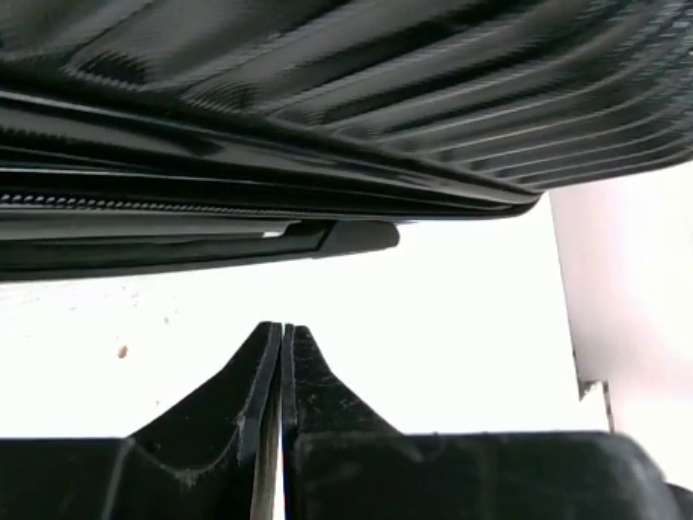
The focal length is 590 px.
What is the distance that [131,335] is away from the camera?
0.228 meters

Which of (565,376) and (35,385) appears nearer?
(35,385)

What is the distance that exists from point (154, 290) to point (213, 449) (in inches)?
7.12

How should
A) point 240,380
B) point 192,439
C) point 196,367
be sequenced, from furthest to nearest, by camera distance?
point 196,367 → point 240,380 → point 192,439

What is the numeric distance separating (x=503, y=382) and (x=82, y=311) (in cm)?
39.9

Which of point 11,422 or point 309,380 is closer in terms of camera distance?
point 309,380

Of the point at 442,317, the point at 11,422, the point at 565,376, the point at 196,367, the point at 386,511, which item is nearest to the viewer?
the point at 386,511

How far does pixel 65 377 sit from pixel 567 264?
68.1 centimetres

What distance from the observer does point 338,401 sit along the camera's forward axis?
92 mm

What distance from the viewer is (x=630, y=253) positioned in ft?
2.396

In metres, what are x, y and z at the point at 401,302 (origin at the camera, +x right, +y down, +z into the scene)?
(0.036, 0.028, 0.398)

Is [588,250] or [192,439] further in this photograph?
[588,250]

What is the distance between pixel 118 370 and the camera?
0.222 metres

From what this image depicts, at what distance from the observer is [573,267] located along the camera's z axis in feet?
2.508

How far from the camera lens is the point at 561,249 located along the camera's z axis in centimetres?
76.8

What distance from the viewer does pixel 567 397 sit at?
66.2 cm

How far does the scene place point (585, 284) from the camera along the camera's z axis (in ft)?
2.496

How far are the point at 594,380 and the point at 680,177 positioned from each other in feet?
0.878

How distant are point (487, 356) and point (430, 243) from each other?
0.123 m

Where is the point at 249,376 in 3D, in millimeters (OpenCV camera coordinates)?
(-17, 21, 103)

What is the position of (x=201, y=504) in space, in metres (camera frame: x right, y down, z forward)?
(-0.011, 0.019, 0.045)

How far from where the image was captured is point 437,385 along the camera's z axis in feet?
1.395

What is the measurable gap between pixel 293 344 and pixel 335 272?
0.719ft
